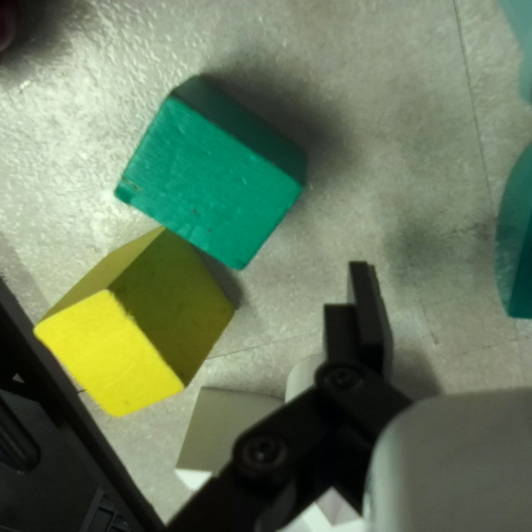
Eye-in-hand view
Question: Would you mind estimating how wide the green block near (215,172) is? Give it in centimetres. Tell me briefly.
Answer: In reality, the green block near (215,172) is 4.0 centimetres wide.

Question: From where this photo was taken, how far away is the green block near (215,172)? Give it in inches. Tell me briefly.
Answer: The distance between the lens and the green block near (215,172) is 5.2 inches.

